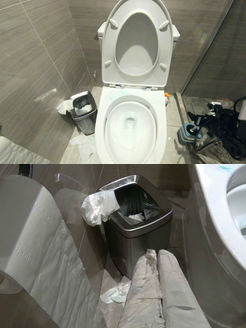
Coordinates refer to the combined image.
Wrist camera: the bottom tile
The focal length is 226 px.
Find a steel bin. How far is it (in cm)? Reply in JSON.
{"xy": [137, 227], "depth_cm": 62.8}
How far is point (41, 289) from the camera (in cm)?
23.1
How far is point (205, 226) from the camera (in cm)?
51.0
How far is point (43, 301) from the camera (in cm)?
23.6
